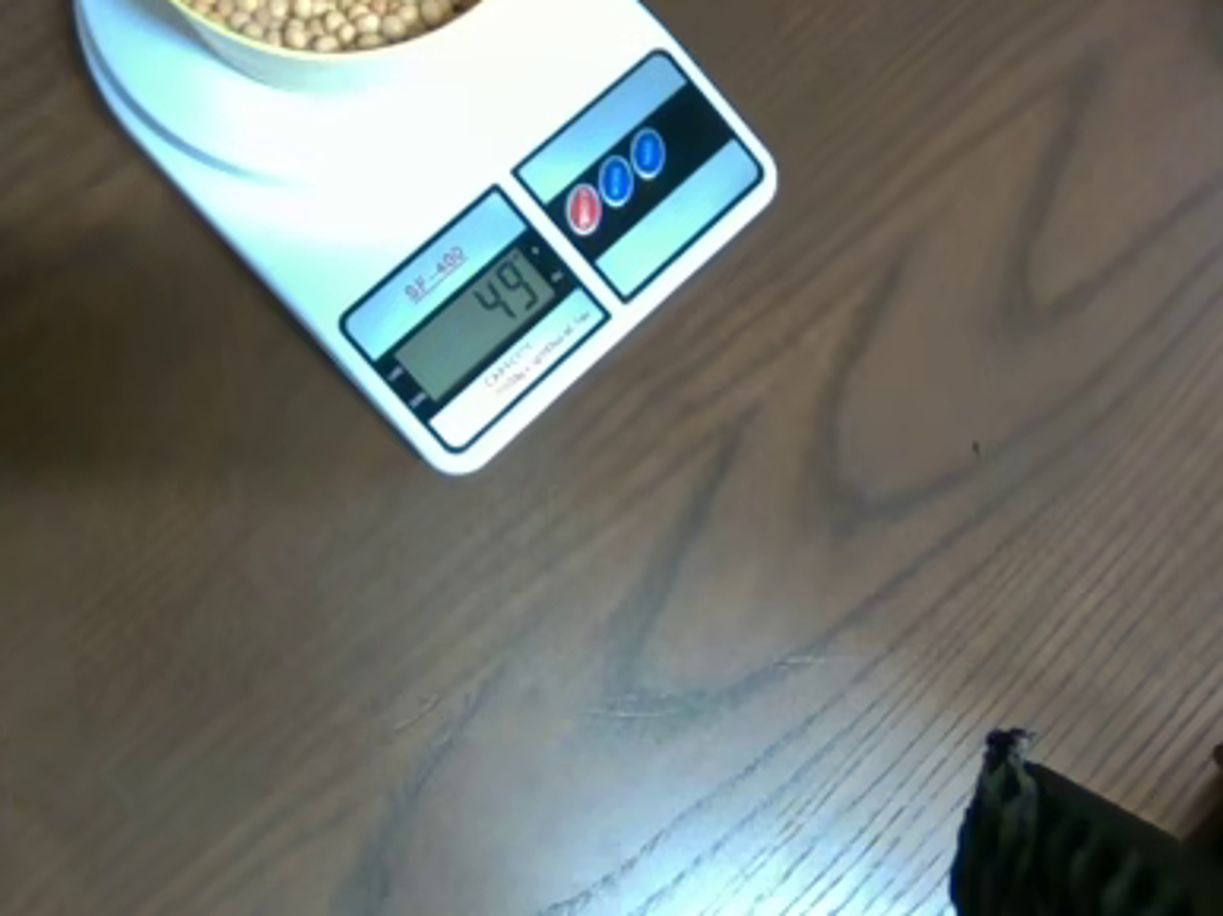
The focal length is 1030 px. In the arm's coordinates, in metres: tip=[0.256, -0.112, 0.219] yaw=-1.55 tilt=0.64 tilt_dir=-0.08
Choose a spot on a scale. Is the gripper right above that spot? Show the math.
Scale: pixel (473, 213)
Where the gripper would land: (413, 696)
Gap right in the image ≈ 0.014 m
Gap up in the image ≈ 0.149 m
Image right, in the arm's axes = (cos(yaw), sin(yaw)) = (cos(-1.55), sin(-1.55)) = (0.021, -1.000)
Image up, in the arm's axes = (-sin(yaw), cos(yaw)) = (1.000, 0.021)
Move = gap right · image right + gap up · image up = 0.014 · (0.021, -1.000) + 0.149 · (1.000, 0.021) = (0.149, -0.011) m
Target = tip + move = (0.256, -0.112) + (0.149, -0.011) = (0.405, -0.123) m
Length of the move = √(0.149² + (-0.011)²) = 0.149 m
Lined up (within 0.02 m)? 0.149 ≥ 0.02, so no
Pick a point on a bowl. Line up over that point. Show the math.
Bowl: pixel (267, 61)
Where the gripper would land: (413, 696)
Gap right in the image ≈ -0.044 m
Gap up in the image ≈ 0.165 m
Image right, in the arm's axes = (cos(yaw), sin(yaw)) = (cos(-1.55), sin(-1.55)) = (0.021, -1.000)
Image up, in the arm's axes = (-sin(yaw), cos(yaw)) = (1.000, 0.021)
Move = gap right · image right + gap up · image up = -0.044 · (0.021, -1.000) + 0.165 · (1.000, 0.021) = (0.164, 0.047) m
Target = tip + move = (0.256, -0.112) + (0.164, 0.047) = (0.420, -0.065) m
Length of the move = √(0.164² + 0.047²) = 0.171 m
Lined up already (within 0.02 m)? 0.171 ≥ 0.02, so no
